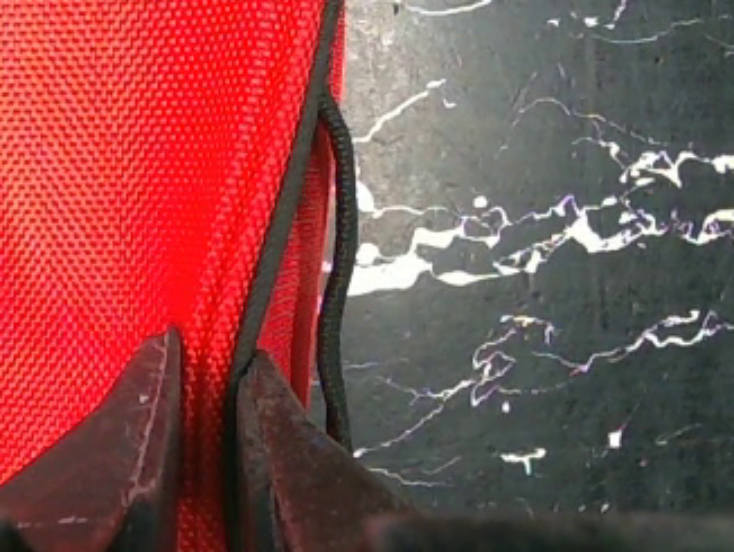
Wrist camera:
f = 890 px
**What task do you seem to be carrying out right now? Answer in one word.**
Grasping

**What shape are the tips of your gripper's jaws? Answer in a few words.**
Tapered, narrowing toward the tips

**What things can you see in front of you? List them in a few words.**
Red fabric item, black cord, marbled surface, gripper jaws

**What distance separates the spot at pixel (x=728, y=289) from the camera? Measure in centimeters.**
34.0 cm

